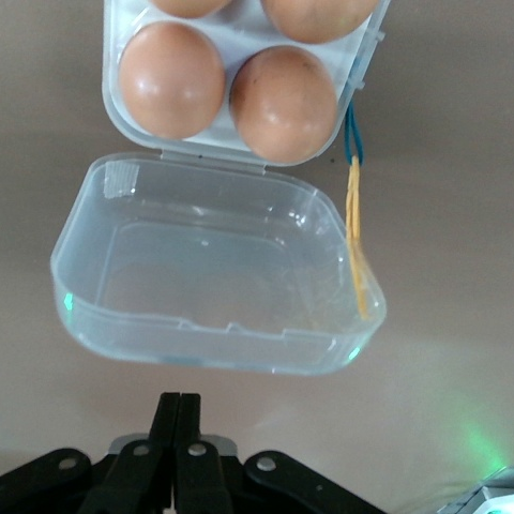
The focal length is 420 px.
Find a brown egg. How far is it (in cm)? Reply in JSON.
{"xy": [171, 74], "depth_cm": 14.5}
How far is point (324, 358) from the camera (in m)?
0.20
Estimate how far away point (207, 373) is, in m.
0.36
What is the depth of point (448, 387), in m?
0.39
